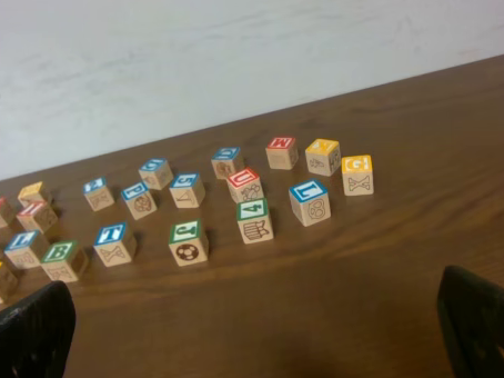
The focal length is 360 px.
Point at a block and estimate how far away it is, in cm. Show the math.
Pixel: (308, 194)
Endpoints: (303, 183), (317, 223)
Apparent size = √((317 − 303)² + (223 − 183)²) = 42 px
Real size ≈ 4.2 cm
Depth = focal length × real size / apparent size = 360 × 4.2 / 42 = 36.0 cm
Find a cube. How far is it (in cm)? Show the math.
Pixel: (189, 240)
Endpoints: (184, 224), (193, 264)
Apparent size = √((193 − 184)² + (264 − 224)²) = 41 px
Real size ≈ 4.0 cm
Depth = focal length × real size / apparent size = 360 × 4.0 / 41 = 35.1 cm
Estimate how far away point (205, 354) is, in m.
0.27
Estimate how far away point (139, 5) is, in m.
0.51
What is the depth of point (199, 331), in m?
0.28
